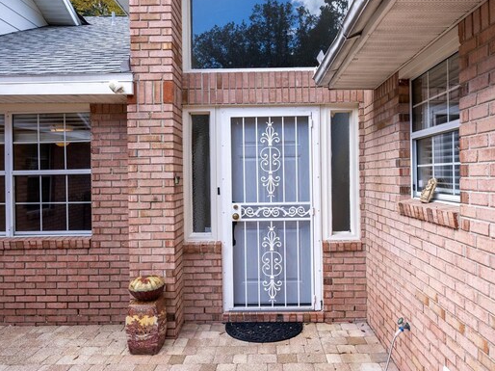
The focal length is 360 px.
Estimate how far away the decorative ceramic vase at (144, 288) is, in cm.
343.2
